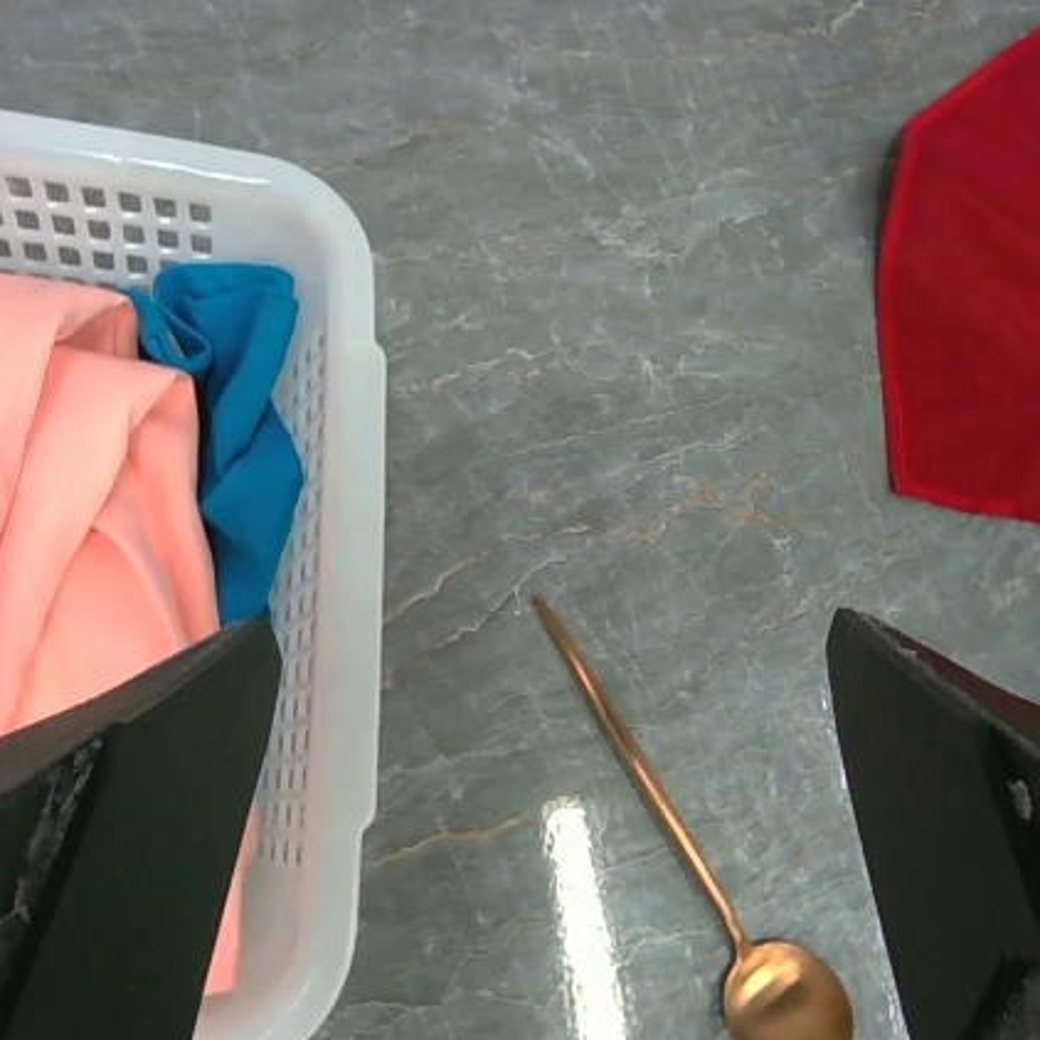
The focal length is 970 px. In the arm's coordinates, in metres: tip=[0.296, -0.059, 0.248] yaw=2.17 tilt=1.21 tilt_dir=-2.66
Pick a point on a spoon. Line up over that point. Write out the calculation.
Spoon: pixel (784, 1004)
Where the gripper would land: (380, 751)
Gap right in the image ~ 0.155 m
Gap up in the image ~ -0.094 m
Image right, in the arm's axes = (cos(yaw), sin(yaw)) = (cos(2.17), sin(2.17)) = (-0.564, 0.826)
Image up, in the arm's axes = (-sin(yaw), cos(yaw)) = (-0.826, -0.564)
Move = gap right * image right + gap up * image up = 0.155 * (-0.564, 0.826) + (-0.094) * (-0.826, -0.564) = (-0.010, 0.181) m
Target = tip + move = (0.296, -0.059) + (-0.010, 0.181) = (0.286, 0.122) m
Length of the move = sqrt((-0.010)**2 + 0.181**2) = 0.181 m
Lined up already (within 0.02 m)? 0.181 >= 0.02, so no
